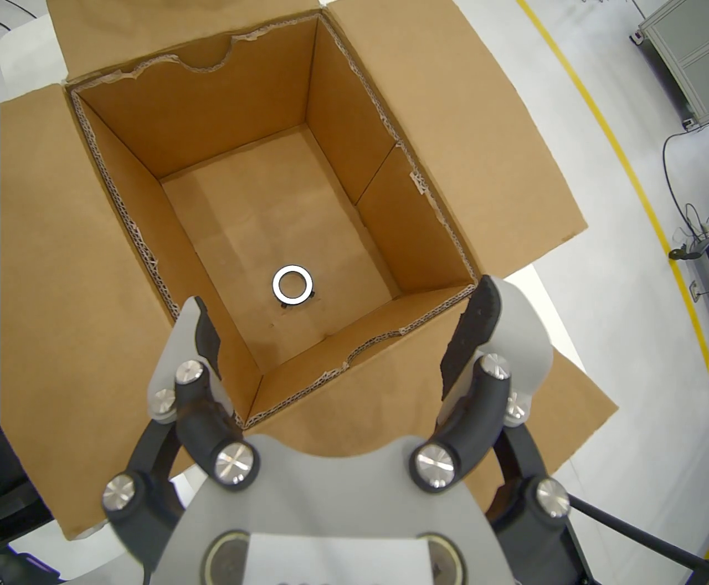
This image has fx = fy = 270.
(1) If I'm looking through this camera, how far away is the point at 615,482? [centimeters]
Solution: 124 centimeters
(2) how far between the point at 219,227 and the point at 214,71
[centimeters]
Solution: 17 centimeters
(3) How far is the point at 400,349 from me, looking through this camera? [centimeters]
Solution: 21 centimeters
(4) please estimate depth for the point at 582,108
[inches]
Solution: 60 inches
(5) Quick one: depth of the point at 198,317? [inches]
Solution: 4 inches
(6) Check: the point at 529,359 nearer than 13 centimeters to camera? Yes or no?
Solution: yes
